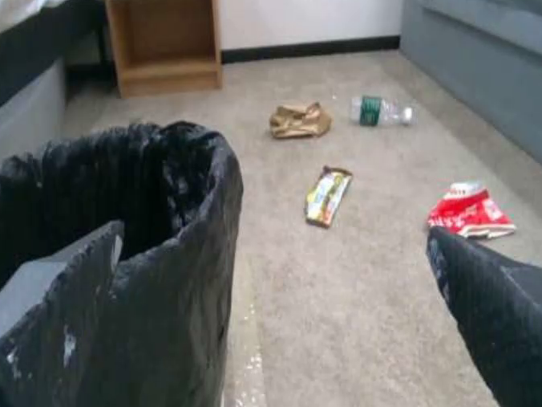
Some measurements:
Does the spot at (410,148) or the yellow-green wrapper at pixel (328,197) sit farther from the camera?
The spot at (410,148).
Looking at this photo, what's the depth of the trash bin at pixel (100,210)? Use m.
0.445 m.
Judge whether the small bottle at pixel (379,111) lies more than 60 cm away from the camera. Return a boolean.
True
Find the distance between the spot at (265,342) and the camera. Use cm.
59.1 cm.
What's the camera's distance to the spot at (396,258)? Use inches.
28.8 in.
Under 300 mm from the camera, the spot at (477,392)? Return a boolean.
False
